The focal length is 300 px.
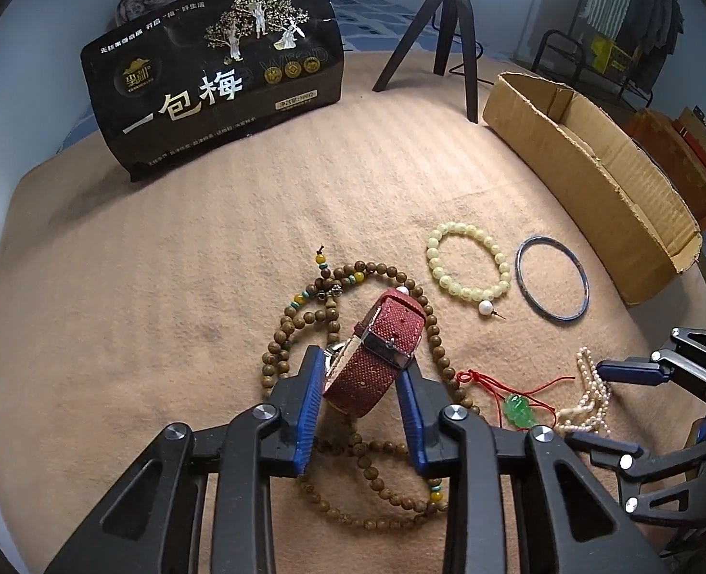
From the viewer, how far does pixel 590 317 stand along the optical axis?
16.8 centimetres

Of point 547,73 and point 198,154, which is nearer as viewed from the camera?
point 198,154

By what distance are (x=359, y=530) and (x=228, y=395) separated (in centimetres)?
10.0

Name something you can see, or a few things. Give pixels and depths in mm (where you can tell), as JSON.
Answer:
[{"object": "black snack bag", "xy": [216, 78], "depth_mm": 187}, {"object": "brown wooden bead necklace", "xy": [279, 348]}, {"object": "red-strapped watch", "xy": [380, 353], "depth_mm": 104}]

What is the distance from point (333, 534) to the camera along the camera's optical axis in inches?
4.37

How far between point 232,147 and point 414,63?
0.317 meters

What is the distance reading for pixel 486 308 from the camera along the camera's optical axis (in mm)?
166

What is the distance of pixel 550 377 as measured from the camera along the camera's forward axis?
149mm

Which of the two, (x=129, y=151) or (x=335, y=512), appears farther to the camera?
(x=129, y=151)

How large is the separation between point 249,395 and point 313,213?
0.125 m

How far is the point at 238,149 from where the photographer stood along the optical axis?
9.25 inches

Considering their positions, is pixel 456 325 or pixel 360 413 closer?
pixel 360 413

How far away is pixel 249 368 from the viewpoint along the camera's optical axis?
151mm

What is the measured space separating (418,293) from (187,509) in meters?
0.154

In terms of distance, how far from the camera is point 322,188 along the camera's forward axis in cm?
21.1

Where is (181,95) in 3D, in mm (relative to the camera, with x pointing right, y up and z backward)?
(-144, 158, -177)

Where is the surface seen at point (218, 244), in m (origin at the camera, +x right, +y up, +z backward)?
(-0.091, 0.029, -0.186)

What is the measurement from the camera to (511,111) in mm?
221
